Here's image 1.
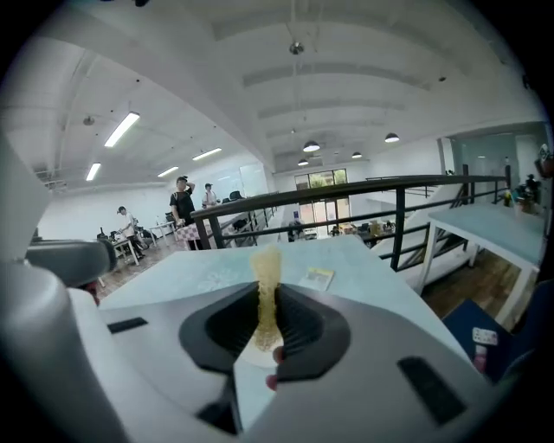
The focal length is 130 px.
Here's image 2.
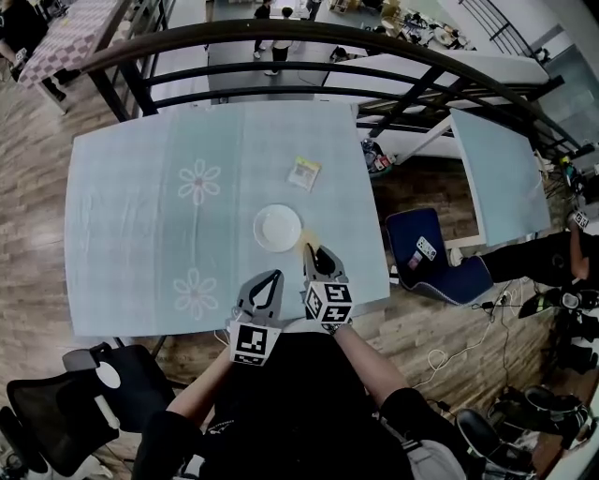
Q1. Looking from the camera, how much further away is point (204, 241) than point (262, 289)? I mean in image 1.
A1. 36.6 inches.

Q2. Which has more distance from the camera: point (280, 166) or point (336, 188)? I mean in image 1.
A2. Point (280, 166).

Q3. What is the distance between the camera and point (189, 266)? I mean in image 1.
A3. 24.2 inches.

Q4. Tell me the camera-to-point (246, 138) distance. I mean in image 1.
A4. 87.7 inches.

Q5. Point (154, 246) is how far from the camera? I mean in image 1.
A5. 155.9 inches.

